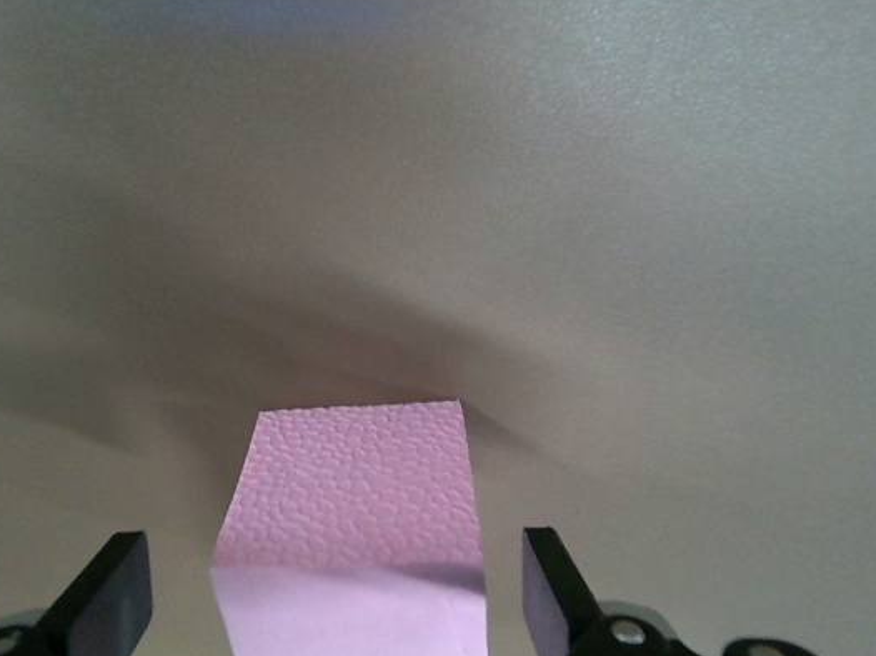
Distance from the claw tips to the placed pink block seen at (x=348, y=571) is estimated at 3.4 centimeters.
